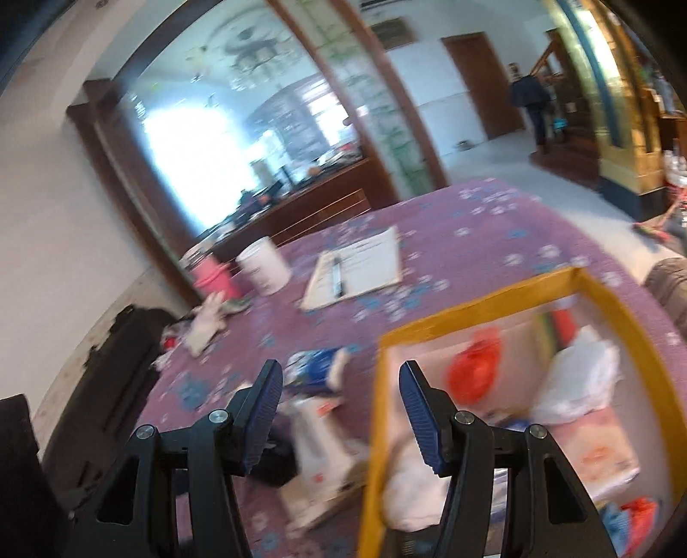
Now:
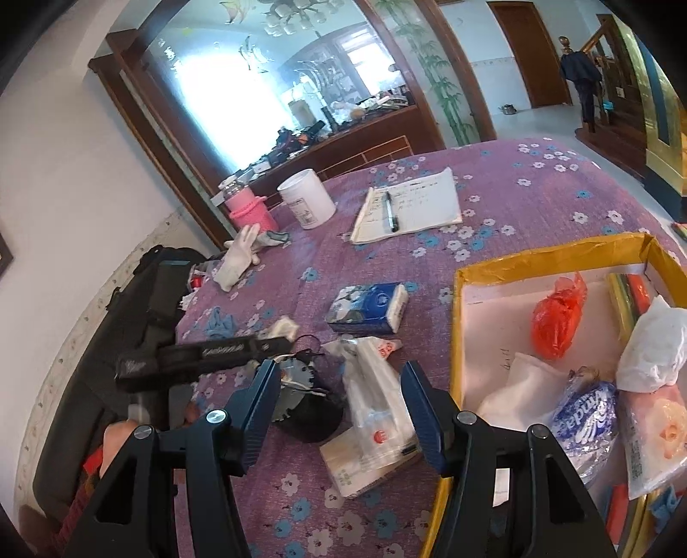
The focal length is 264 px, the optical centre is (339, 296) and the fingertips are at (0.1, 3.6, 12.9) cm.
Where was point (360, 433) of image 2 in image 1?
[305, 476]
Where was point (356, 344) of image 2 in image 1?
[302, 405]
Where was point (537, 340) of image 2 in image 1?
[453, 389]
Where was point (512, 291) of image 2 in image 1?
[439, 345]
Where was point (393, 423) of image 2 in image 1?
[330, 466]
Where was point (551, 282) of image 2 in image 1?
[473, 333]
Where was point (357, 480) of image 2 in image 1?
[310, 513]
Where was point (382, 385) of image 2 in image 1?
[321, 437]
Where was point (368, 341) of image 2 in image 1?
[311, 402]
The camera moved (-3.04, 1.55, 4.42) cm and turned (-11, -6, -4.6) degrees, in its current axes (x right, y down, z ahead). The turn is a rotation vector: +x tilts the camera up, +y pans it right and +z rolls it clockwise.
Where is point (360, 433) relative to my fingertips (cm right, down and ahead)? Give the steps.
Same point in image 1: (305, 476)
Lens distortion: too large to triangulate
Depth by eye: about 15.3 cm
Right of the camera: about 1.4 cm
Down from the camera: about 8.8 cm
Offset = (right, down, depth) - fingertips = (1.4, 8.8, 15.3) - (0.1, 3.6, 12.9) = (1.3, 5.2, 2.4) cm
Between the fingers? no
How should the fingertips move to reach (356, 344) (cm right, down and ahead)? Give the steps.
Same point in image 1: (302, 405)
Lens distortion: too large to triangulate
Depth by eye: about 19.8 cm
Right of the camera = (x - centre x) * depth / focal length = (356 - 339) * 19.8 / 264 = 1.3 cm
Down from the camera = (y - centre y) * depth / focal length = (344 - 296) * 19.8 / 264 = 3.6 cm
Offset = (right, down, depth) - fingertips = (1.3, 3.6, 19.8) - (0.1, 3.6, 12.9) = (1.2, 0.0, 6.9) cm
Between the fingers? no
